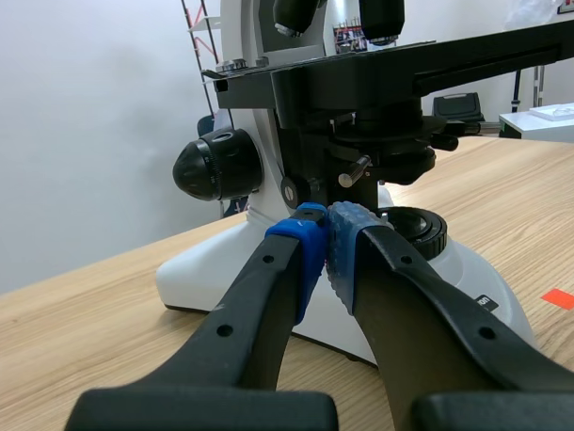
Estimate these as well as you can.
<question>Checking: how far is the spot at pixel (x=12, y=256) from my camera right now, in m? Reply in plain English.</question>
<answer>The spot at pixel (x=12, y=256) sits 1.176 m from the camera.</answer>
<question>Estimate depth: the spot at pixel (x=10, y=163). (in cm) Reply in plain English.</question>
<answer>From where the picture was taken, the spot at pixel (x=10, y=163) is about 115.9 cm away.</answer>
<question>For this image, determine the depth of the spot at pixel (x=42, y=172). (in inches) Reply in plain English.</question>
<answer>The range from the camera to the spot at pixel (x=42, y=172) is 47.0 in.</answer>
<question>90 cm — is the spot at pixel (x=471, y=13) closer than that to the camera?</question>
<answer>No.</answer>
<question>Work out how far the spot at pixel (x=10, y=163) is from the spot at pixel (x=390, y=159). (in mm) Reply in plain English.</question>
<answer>The straight-line distance between the spot at pixel (x=10, y=163) and the spot at pixel (x=390, y=159) is 1338 mm.</answer>
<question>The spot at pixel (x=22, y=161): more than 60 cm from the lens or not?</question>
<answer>Yes.</answer>
